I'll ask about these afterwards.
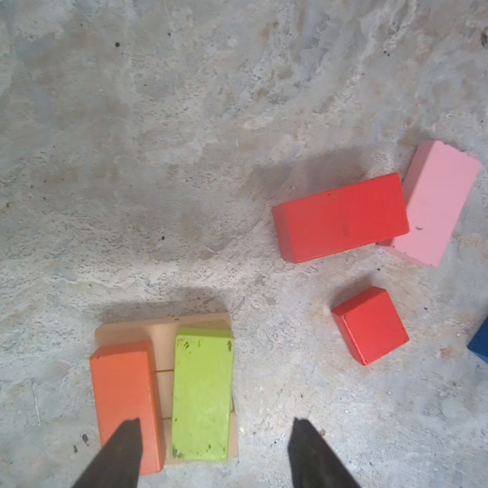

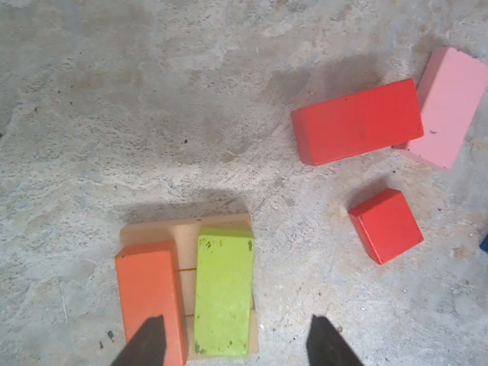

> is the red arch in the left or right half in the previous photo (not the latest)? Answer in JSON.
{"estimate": "right"}
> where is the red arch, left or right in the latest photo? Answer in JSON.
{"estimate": "right"}
